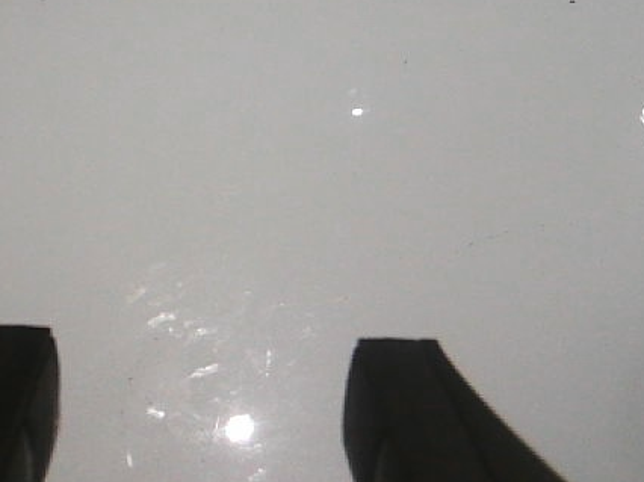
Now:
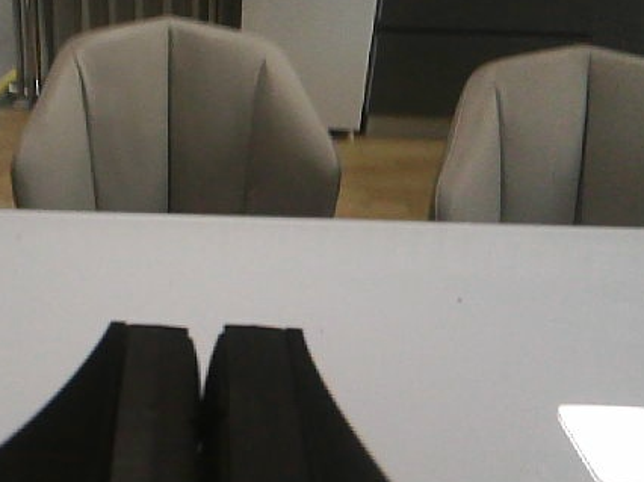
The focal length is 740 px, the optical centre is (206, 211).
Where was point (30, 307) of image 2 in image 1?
[68, 78]
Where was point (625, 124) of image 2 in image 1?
out of view
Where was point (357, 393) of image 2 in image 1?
[454, 130]
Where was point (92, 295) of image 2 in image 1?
[135, 56]
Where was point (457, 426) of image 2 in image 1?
[578, 154]
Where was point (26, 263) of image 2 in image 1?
[55, 29]
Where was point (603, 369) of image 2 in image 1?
out of view
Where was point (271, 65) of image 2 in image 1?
out of view
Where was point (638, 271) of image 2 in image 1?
out of view
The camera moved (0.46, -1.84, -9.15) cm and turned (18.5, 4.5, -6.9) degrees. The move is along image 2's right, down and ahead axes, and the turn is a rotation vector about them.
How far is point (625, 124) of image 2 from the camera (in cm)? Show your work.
Same point in image 1: out of view, so can't triangulate
Depth by eye: about 107.6 cm
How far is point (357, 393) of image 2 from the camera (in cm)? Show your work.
Same point in image 1: (454, 130)
Lens distortion: small
Corrected for the turn = (454, 130) rotated by (-18.5, -4.5, 6.9) degrees = (389, 398)
Disparity in x = 389 - 357 = 32 px
Pixels from centre = 389 - 206 = 183 px
Depth = (focal length * move right - pixels from centre * move ahead) / disparity = (740 * 0.46 - 183 * (-9.15)) / 32 = (340.4 - (-1674.45)) / 32 = 2014.85 / 32 = 63.0 cm
